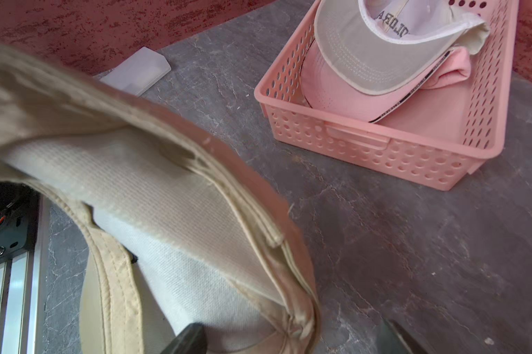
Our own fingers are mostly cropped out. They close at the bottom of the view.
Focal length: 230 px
The baseball cap at x=381, y=41 lies roughly 38 cm from the fingertips.
The distance separating the pink basket at x=429, y=144 from the fingertips is 21 cm.
In the wrist camera image, pointing straight at the brim at x=376, y=65 requires the gripper to move up.
Counting only the direction the gripper points, the brim at x=376, y=65 is ahead of the jaw tips by 31 cm.
